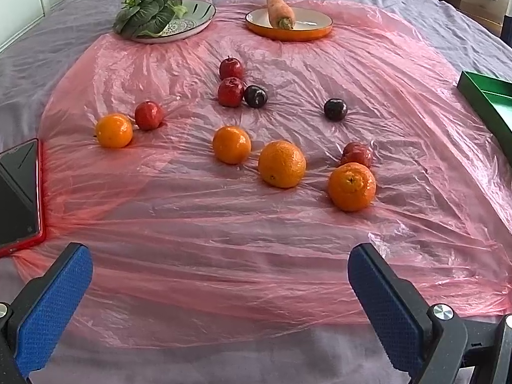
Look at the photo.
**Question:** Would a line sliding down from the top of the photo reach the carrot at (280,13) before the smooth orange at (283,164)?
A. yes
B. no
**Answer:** A

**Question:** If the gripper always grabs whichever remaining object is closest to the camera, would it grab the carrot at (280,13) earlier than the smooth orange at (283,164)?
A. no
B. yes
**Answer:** A

